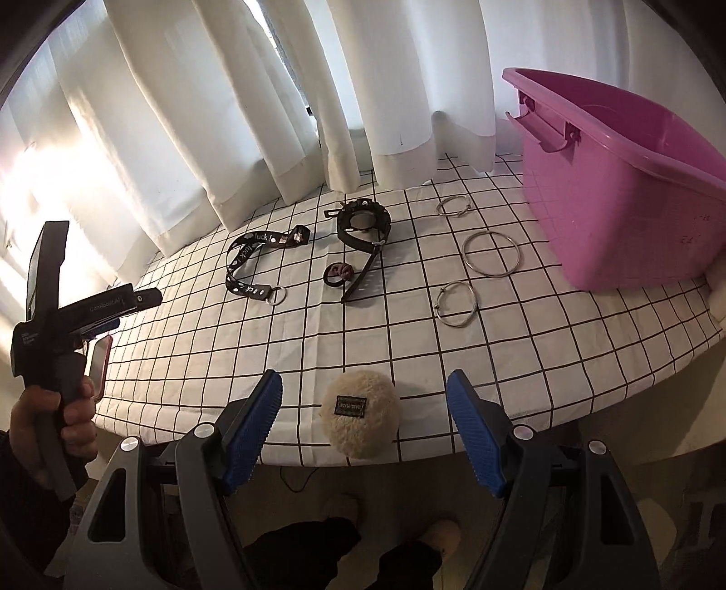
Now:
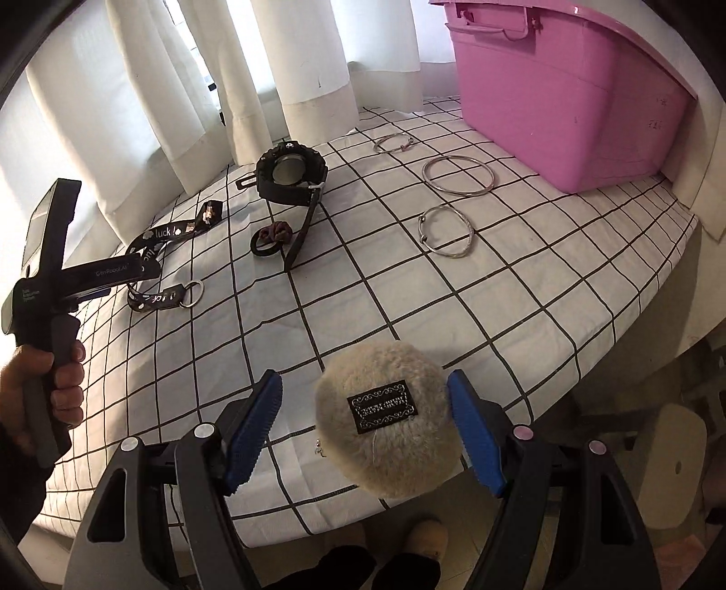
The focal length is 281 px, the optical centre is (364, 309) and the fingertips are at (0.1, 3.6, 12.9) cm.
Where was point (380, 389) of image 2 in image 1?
[353, 398]
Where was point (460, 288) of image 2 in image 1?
[444, 350]
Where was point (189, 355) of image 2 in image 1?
[265, 338]
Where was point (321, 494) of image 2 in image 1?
[316, 443]
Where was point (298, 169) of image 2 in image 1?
[370, 220]
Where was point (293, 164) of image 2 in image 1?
[366, 217]
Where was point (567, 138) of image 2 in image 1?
[583, 247]
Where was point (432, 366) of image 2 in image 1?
[388, 396]
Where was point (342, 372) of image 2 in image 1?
[341, 381]
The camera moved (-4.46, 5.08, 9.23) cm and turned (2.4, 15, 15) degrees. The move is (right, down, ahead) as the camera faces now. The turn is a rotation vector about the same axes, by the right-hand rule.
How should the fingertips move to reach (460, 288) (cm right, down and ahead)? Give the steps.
Match in image 1: (444, 350)
Lens distortion: small
Corrected for the turn = (444, 350) rotated by (-2.4, -15, -15) degrees = (378, 348)
Shift in x = 378 − 460 = -82 px
Pixels from centre = 378 − 364 = 14 px
Depth = (focal length × move right − pixels from centre × move ahead) ÷ shift = (281 × (-4.46) − 14 × 9.23) ÷ (-82) = (-1253.26 − 129.22) ÷ (-82) = -1382.48 ÷ (-82) = 16.9 cm
Right of the camera ≈ 6.0 cm
Down from the camera ≈ -1.3 cm
Offset = (right, down, depth) − fingertips = (6.0, -1.3, 16.9) − (0.1, 3.6, 12.9) = (5.9, -4.9, 4.0) cm
Between the fingers? no
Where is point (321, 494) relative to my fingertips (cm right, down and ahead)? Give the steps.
Match in image 1: (316, 443)
Lens distortion: too large to triangulate
Depth by eye ≈ 12.2 cm
Right of the camera ≈ -2.2 cm
Down from the camera ≈ 9.7 cm
Offset = (right, down, depth) − fingertips = (-2.2, 9.7, 12.2) − (0.1, 3.6, 12.9) = (-2.3, 6.1, -0.7) cm
Between the fingers? no
